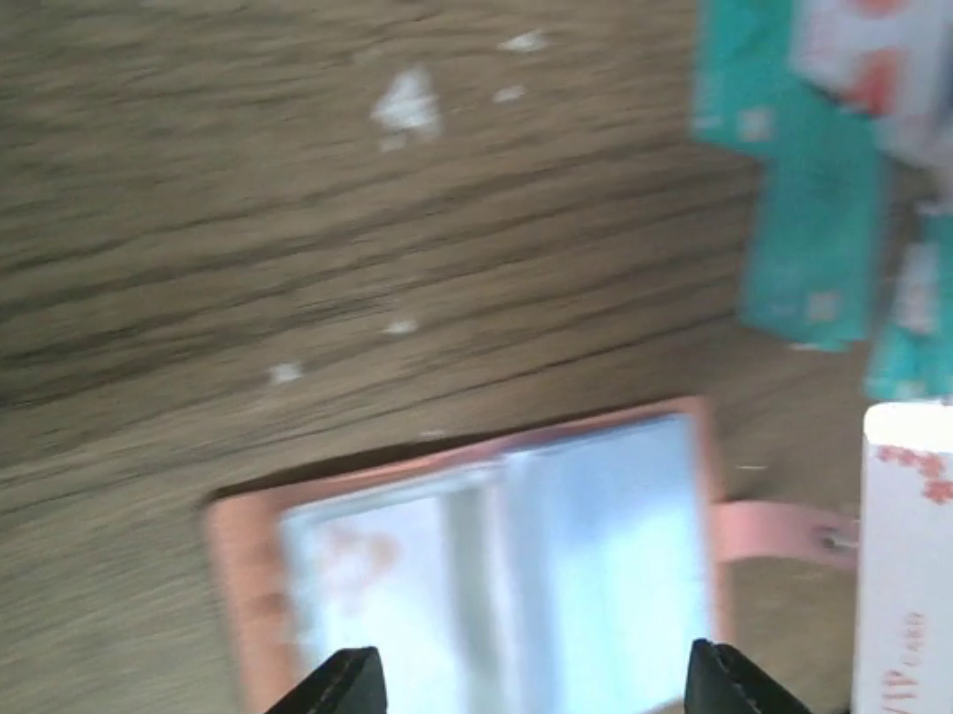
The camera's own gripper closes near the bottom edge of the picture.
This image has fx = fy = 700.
Relative to the gripper's fingertips, the teal card located at <745, 34> is positioned 3in to the right, 4in up and 8in forward.
